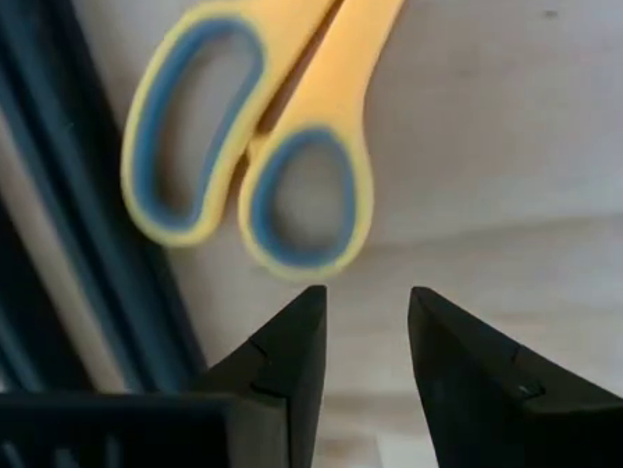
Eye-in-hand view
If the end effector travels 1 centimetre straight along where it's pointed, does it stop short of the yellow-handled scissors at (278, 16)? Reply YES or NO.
YES
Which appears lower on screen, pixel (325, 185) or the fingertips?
the fingertips
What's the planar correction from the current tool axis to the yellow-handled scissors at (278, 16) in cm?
left by 2.2 centimetres, then up by 6.7 centimetres
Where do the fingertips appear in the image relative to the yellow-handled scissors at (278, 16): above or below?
below
